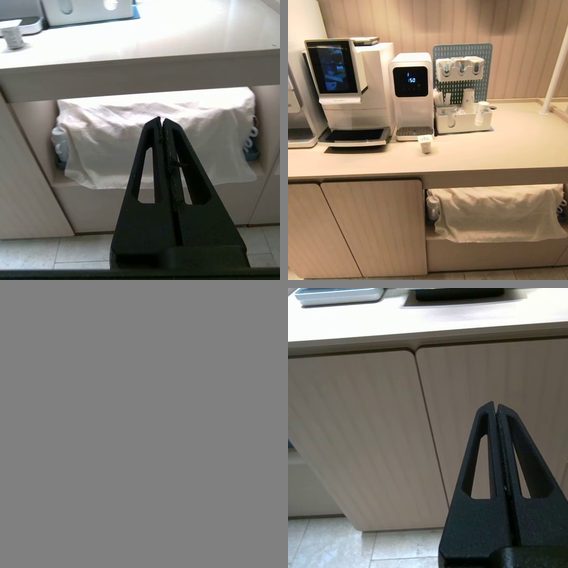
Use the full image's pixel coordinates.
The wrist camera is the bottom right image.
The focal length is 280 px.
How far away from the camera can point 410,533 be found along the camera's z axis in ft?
4.038

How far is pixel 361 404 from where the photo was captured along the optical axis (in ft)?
2.438

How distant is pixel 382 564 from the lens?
117.0 centimetres

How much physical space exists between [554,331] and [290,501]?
1222 millimetres

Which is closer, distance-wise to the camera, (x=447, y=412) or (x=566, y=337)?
(x=566, y=337)

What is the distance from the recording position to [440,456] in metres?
0.867

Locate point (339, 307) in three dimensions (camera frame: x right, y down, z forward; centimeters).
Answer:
(-22.0, -30.5, 75.4)

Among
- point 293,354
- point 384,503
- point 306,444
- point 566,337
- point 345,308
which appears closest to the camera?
point 566,337

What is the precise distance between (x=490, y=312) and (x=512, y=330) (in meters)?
0.082

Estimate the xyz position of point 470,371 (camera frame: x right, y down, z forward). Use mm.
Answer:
(98, -131, 644)

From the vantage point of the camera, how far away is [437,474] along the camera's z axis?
92.9 centimetres

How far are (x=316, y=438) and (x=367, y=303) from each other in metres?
0.392

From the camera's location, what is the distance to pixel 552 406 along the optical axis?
69.2cm

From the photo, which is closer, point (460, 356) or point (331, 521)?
point (460, 356)

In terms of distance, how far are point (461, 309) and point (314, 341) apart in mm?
328

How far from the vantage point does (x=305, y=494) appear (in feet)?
4.064

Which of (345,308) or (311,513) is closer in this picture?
(345,308)

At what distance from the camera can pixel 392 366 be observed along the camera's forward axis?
655 mm

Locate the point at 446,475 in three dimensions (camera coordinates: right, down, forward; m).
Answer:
(0.062, 0.155, 0.930)

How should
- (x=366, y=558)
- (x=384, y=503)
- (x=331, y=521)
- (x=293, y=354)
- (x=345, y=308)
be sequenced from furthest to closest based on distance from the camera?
(x=331, y=521), (x=366, y=558), (x=384, y=503), (x=345, y=308), (x=293, y=354)

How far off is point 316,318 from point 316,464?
432 mm

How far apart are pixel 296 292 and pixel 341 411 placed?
0.325 metres

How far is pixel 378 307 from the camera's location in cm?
72.8
